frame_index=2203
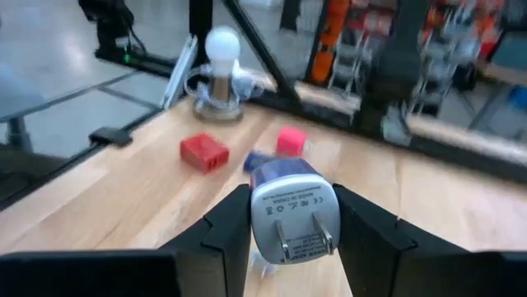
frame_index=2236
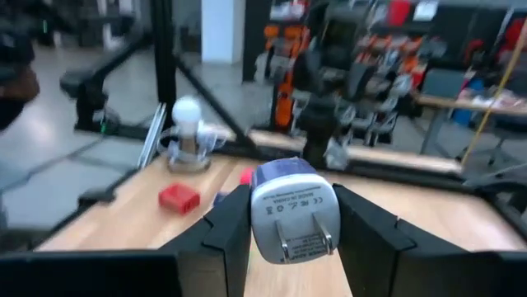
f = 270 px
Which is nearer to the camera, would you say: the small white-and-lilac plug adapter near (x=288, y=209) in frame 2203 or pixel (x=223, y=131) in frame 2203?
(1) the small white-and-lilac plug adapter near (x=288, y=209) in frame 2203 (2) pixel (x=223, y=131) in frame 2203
(1) the small white-and-lilac plug adapter near (x=288, y=209) in frame 2203
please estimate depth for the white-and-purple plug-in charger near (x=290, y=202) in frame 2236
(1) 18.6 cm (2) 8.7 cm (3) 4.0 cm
(2) 8.7 cm
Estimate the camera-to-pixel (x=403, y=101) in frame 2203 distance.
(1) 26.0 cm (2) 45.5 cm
(2) 45.5 cm
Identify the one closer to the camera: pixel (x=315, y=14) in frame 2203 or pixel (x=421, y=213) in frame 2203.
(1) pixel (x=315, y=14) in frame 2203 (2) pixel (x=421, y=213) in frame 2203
(2) pixel (x=421, y=213) in frame 2203
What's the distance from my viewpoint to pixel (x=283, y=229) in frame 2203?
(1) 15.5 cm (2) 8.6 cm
(2) 8.6 cm
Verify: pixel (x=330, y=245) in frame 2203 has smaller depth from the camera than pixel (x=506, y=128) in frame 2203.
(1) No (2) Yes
(2) Yes
